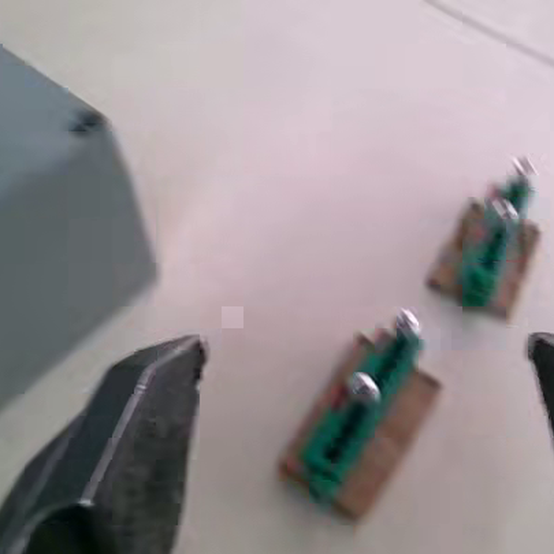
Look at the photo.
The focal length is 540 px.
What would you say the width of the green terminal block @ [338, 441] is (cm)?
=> 1.2 centimetres
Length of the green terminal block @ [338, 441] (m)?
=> 0.058 metres
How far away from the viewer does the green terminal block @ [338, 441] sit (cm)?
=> 14.3 centimetres
